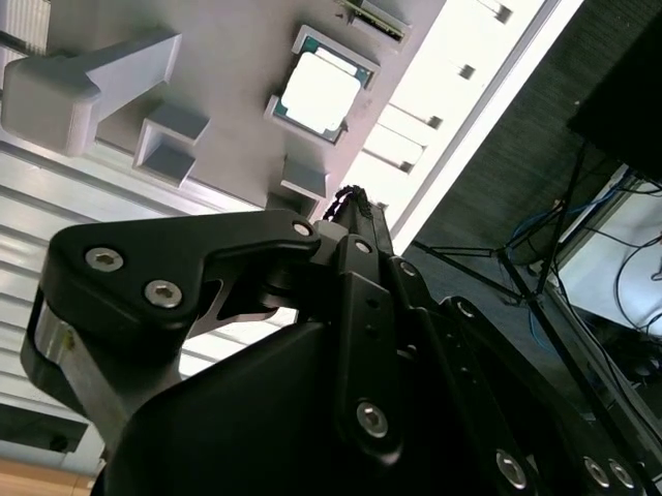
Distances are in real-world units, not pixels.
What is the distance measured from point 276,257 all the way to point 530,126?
1244mm

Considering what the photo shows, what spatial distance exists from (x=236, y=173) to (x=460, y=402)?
0.889ft

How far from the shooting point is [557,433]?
0.287ft

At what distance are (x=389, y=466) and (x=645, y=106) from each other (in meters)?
1.209

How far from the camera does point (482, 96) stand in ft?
0.961

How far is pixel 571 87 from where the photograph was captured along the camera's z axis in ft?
3.595

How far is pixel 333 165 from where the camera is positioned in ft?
1.027

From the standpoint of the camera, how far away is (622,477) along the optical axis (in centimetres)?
8.2

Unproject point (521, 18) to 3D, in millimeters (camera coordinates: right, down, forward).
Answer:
(126, -149, 266)

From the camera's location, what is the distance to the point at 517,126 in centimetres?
115.5

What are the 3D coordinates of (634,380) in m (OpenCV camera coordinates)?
(1.278, 0.571, 1.697)

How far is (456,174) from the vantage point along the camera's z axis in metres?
0.325

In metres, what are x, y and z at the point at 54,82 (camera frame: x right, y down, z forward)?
(-0.100, -0.059, 0.147)

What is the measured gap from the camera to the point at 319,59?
0.257 m

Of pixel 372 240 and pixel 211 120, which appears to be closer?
pixel 372 240

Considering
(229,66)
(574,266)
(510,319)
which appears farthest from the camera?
(510,319)

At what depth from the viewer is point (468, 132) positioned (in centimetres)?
30.7

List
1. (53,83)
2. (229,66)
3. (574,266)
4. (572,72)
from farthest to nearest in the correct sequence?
1. (574,266)
2. (572,72)
3. (229,66)
4. (53,83)

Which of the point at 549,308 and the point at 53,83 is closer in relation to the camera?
the point at 53,83

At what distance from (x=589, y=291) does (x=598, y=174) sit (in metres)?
0.387

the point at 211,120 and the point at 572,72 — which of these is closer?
the point at 211,120

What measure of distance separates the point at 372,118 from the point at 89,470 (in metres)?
0.926

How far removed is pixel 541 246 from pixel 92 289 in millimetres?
1443
